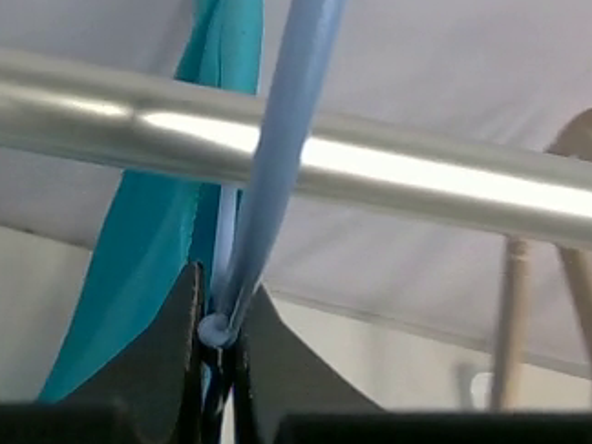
Give a pixel on the rail, and its distance along the optical axis in mm.
(2, 97), 127 mm

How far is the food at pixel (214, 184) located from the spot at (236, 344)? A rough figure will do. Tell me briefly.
I can't spot any food.

How far are the spot at (137, 145) and the spot at (86, 0) from each other? A rough figure will do. Answer in a sentence.
In the real scene, the spot at (137, 145) and the spot at (86, 0) are separated by 366 mm, point to point.

What is the Euclidean distance between the spot at (496, 128) and the spot at (293, 220)? A rough figure will do. Answer in a sentence.
The 3D distance between the spot at (496, 128) and the spot at (293, 220) comes to 195 mm.

